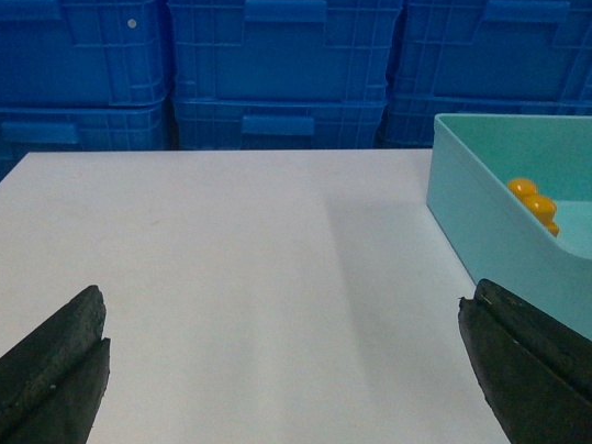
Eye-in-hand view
> Where in the image do you see a blue box, and how far from the camera (in mm)? It may not be in the frame, in which case answer "not visible".
(482,213), 370 mm
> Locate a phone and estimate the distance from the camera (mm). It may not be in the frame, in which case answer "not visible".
not visible
